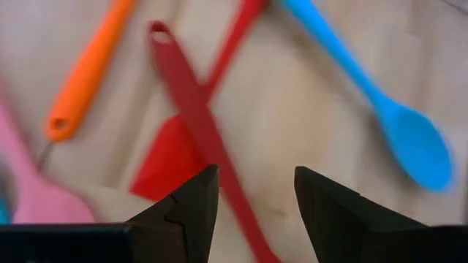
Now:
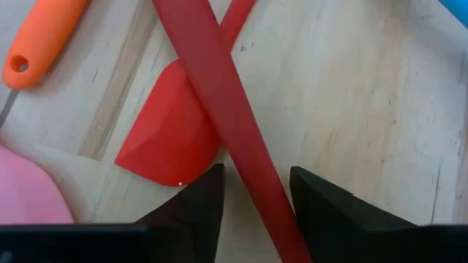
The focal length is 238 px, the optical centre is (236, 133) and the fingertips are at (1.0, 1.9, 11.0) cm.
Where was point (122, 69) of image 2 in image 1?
[131, 125]
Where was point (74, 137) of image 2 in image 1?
[98, 176]
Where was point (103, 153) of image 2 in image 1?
[120, 184]
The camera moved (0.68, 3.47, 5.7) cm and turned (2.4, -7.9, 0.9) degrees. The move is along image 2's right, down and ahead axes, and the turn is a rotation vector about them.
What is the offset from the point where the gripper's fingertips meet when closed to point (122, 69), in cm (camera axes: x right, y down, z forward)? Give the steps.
Match in image 1: (131, 125)
Lens distortion: small
With the camera's turn undone = (131, 125) rotated by (-2.4, 7.9, -0.9) degrees = (168, 136)
Shift in y = 136 − 69 = 67 px
Pixels from centre = 136 − 133 = 3 px
Depth = (focal length × move down − pixels from centre × move ahead) / shift = (238 × 3.47 − 3 × 5.7) / 67 = (825.86 − 17.1) / 67 = 808.76 / 67 = 12.1 cm
Right of the camera = (x − centre x) × depth / focal length = (122 − 236) × 12.1 / 238 = -5.8 cm
Down from the camera = (y − centre y) × depth / focal length = (69 − 133) × 12.1 / 238 = -3.3 cm
From the fingertips = (right, down, depth) − fingertips = (-5.8, -3.3, 12.1) − (1.0, 1.9, 11.0) = (-6.8, -5.2, 1.1) cm
Would closing now pinch that exact spot? no
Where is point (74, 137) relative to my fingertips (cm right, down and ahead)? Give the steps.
Match in image 1: (98, 176)
Lens distortion: small
With the camera's turn undone = (98, 176) rotated by (-2.4, 7.9, -0.9) degrees = (139, 185)
Shift in x = 139 − 74 = 65 px
Pixels from centre = 139 − 236 = -97 px
Depth = (focal length × move right − pixels from centre × move ahead) / shift = (238 × 0.68 − (-97) × 5.7) / 65 = (161.84 − (-552.9)) / 65 = 714.74 / 65 = 11.0 cm
Right of the camera = (x − centre x) × depth / focal length = (74 − 236) × 11.0 / 238 = -7.5 cm
Down from the camera = (y − centre y) × depth / focal length = (137 − 133) × 11.0 / 238 = 0.2 cm
From the fingertips = (right, down, depth) − fingertips = (-7.5, 0.2, 11.0) − (1.0, 1.9, 11.0) = (-8.5, -1.7, 0.0) cm
Would closing now pinch that exact spot? no
